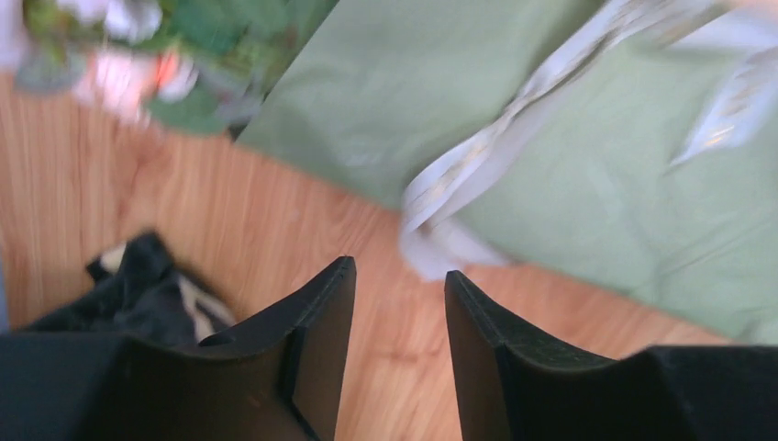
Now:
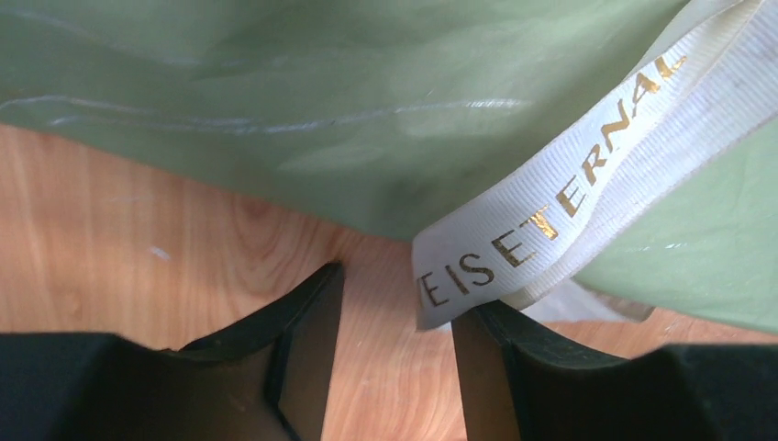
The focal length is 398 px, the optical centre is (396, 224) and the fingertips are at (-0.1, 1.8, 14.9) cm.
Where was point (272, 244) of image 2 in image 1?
[344, 214]
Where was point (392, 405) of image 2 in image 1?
[394, 319]
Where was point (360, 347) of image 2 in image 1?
[378, 276]
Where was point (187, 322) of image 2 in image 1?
[298, 255]
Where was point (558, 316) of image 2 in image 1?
[461, 257]
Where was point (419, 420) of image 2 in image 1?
[409, 331]
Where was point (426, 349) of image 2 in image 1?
[413, 282]
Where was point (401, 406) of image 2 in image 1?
[399, 320]
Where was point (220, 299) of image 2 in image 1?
[315, 244]
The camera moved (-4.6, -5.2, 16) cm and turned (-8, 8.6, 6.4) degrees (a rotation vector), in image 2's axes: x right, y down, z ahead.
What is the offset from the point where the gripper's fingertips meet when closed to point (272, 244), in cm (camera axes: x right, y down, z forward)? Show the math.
In image 1: (344, 214)
Lens distortion: small
Corrected for the turn = (344, 214) rotated by (8, -8.6, -6.4) degrees = (276, 166)
Disparity in y = 166 − 244 = -78 px
Pixels from centre = 166 − 224 = -58 px
Depth = (focal length × move down − pixels from centre × move ahead) ÷ disparity = (398 × (-5.2) − (-58) × 16) ÷ (-78) = (-2069.6 − (-928)) ÷ (-78) = -1141.6 ÷ (-78) = 14.6 cm
Right of the camera = (x − centre x) × depth ÷ focal length = (272 − 396) × 14.6 ÷ 398 = -4.5 cm
Down from the camera = (y − centre y) × depth ÷ focal length = (244 − 224) × 14.6 ÷ 398 = 0.7 cm
Offset = (right, down, depth) − fingertips = (-4.5, 0.7, 14.6) − (-0.1, 1.8, 14.9) = (-4.4, -1.1, -0.3) cm
Would the fingertips close on that exact spot? maybe
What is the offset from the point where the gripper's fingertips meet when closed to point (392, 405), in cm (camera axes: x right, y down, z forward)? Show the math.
In image 1: (394, 319)
Lens distortion: small
Corrected for the turn = (394, 319) rotated by (8, -8.6, -6.4) degrees = (342, 265)
Disparity in y = 265 − 405 = -140 px
Pixels from centre = 265 − 224 = 41 px
Depth = (focal length × move down − pixels from centre × move ahead) ÷ disparity = (398 × (-5.2) − 41 × 16) ÷ (-140) = (-2069.6 − 656) ÷ (-140) = -2725.6 ÷ (-140) = 19.5 cm
Right of the camera = (x − centre x) × depth ÷ focal length = (392 − 396) × 19.5 ÷ 398 = -0.2 cm
Down from the camera = (y − centre y) × depth ÷ focal length = (405 − 224) × 19.5 ÷ 398 = 8.9 cm
Offset = (right, down, depth) − fingertips = (-0.2, 8.9, 19.5) − (-0.1, 1.8, 14.9) = (-0.1, 7.1, 4.6) cm
Would the fingertips close on that exact spot? no
